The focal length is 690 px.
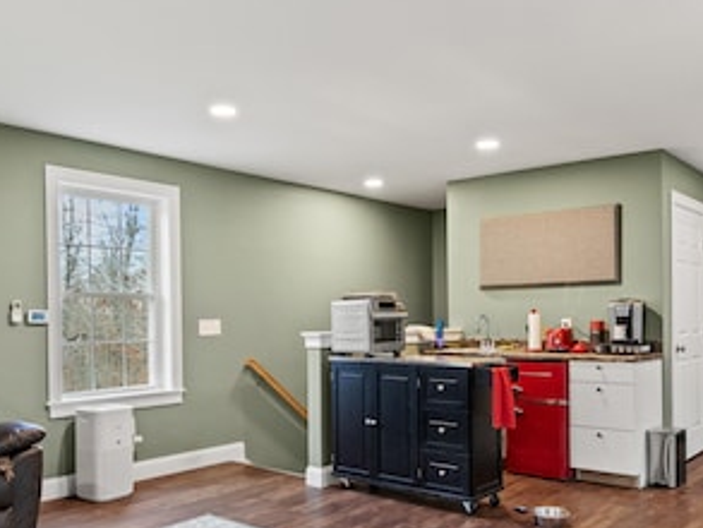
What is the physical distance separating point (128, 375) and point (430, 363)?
241cm

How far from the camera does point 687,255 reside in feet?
19.0

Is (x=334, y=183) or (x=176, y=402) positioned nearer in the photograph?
(x=176, y=402)

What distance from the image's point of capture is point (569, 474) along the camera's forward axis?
5.11 m

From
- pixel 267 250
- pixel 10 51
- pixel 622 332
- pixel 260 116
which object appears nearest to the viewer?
pixel 10 51

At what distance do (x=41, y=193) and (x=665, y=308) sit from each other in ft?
15.2

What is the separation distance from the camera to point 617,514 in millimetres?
4211

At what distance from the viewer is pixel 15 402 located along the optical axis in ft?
14.7

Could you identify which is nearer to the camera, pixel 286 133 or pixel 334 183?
pixel 286 133

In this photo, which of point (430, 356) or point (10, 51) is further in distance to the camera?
point (430, 356)

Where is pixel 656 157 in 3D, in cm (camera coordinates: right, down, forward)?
(231, -79, 544)

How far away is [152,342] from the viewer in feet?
17.9

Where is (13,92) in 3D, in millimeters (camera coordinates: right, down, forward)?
(-1928, -957, 3980)

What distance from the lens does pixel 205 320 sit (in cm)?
570

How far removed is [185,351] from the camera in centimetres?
552

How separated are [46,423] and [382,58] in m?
3.29

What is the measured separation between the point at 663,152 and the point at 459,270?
1.91 metres

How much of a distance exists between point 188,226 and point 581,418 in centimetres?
341

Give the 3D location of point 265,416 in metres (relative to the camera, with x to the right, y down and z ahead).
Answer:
(-0.79, 1.40, 6.13)

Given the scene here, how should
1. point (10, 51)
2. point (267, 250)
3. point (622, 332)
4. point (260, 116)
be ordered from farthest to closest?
point (267, 250), point (622, 332), point (260, 116), point (10, 51)

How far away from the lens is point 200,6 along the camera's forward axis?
9.72 ft

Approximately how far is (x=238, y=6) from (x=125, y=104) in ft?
5.03

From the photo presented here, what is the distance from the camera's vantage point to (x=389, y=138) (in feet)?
16.6
